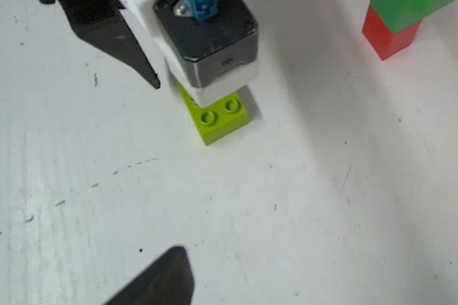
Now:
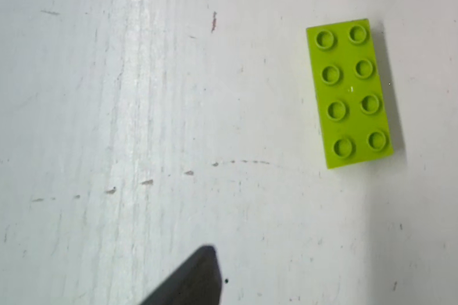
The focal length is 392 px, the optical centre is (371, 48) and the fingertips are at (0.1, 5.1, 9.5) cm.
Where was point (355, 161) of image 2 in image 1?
[224, 131]
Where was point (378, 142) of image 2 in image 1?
[233, 106]
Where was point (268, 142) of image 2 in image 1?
[155, 144]
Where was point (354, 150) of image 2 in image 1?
[217, 117]
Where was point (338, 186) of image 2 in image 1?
[216, 155]
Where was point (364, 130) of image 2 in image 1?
[222, 103]
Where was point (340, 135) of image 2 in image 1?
[204, 110]
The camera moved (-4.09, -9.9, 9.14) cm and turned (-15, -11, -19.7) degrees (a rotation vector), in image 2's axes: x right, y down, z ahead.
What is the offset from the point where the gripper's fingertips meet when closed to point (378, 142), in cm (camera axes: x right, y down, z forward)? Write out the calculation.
Same point in image 1: (233, 106)
Lens distortion: small
With the camera's turn undone = (233, 106) rotated by (15, 11, 19.7) degrees = (318, -31)
Shift in y = -31 - 142 = -173 px
Pixels from centre = -31 - 48 = -79 px
Depth = (focal length * move down - pixels from centre * move ahead) / shift = (392 * (-9.9) - (-79) * 9.14) / (-173) = (-3880.8 - (-722.06)) / (-173) = -3158.74 / (-173) = 18.3 cm
Right of the camera ~ 0.3 cm
Down from the camera ~ 4.1 cm
From the fingertips = (right, down, depth) - fingertips = (0.3, 4.1, 18.3) - (0.1, 5.1, 9.5) = (0.2, -1.0, 8.8) cm
Between the fingers? no
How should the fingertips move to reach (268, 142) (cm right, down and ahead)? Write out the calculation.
Same point in image 1: (155, 144)
Lens distortion: small
With the camera's turn undone = (155, 144) rotated by (15, 11, 19.7) degrees = (244, -21)
Shift in y = -21 - 142 = -163 px
Pixels from centre = -21 - 48 = -69 px
Depth = (focal length * move down - pixels from centre * move ahead) / shift = (392 * (-9.9) - (-69) * 9.14) / (-163) = (-3880.8 - (-630.66)) / (-163) = -3250.14 / (-163) = 19.9 cm
Right of the camera ~ -5.2 cm
Down from the camera ~ 4.5 cm
From the fingertips = (right, down, depth) - fingertips = (-5.2, 4.5, 19.9) - (0.1, 5.1, 9.5) = (-5.3, -0.6, 10.4) cm
Between the fingers? no
